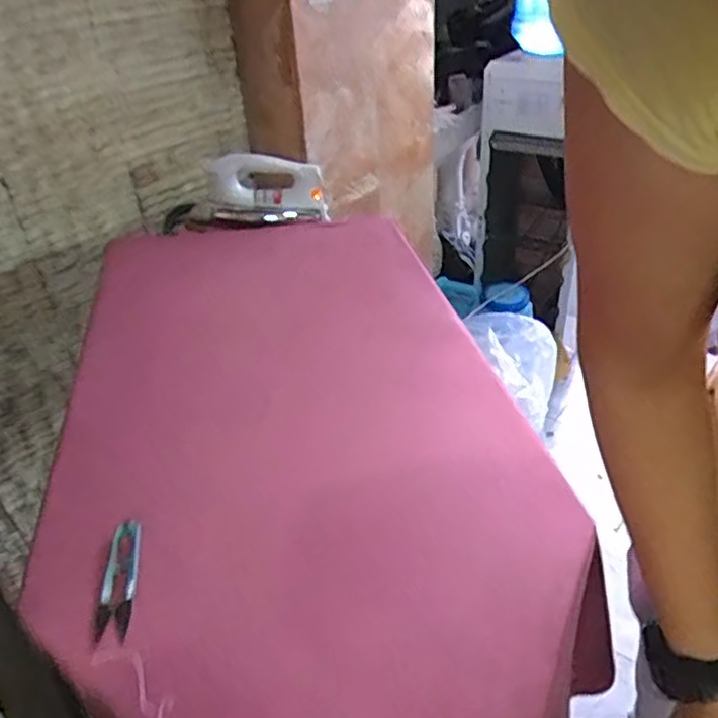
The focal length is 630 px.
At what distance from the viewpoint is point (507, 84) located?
170.5cm

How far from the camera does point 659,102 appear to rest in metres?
0.221

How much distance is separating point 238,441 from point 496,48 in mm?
1465

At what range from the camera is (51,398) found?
3.584ft

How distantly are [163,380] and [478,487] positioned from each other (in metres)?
0.345

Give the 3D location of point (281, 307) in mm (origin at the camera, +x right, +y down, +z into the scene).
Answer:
(-101, -66, 817)

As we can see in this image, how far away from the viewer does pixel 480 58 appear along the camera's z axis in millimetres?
1675

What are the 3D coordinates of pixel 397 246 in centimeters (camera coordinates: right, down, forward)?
(6.2, -18.0, 100.1)

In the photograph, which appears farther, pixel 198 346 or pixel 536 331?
pixel 536 331

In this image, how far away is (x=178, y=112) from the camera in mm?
1134

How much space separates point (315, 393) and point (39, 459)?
0.691 meters

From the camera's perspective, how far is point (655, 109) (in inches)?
8.82

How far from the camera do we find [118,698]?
1.319 ft

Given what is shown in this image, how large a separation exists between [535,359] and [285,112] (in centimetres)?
75.7

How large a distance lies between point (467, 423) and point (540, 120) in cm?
147.0

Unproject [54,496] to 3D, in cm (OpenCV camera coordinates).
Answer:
(-26.3, 11.8, 54.2)

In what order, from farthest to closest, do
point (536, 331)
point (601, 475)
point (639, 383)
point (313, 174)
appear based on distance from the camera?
point (601, 475) → point (536, 331) → point (313, 174) → point (639, 383)

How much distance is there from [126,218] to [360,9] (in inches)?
22.65

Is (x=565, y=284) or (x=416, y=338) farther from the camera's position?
(x=565, y=284)

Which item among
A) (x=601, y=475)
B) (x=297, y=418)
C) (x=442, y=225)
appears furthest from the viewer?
(x=442, y=225)

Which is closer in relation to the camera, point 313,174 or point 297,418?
point 297,418

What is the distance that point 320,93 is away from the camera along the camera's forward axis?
1130mm

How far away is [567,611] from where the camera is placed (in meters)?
0.459
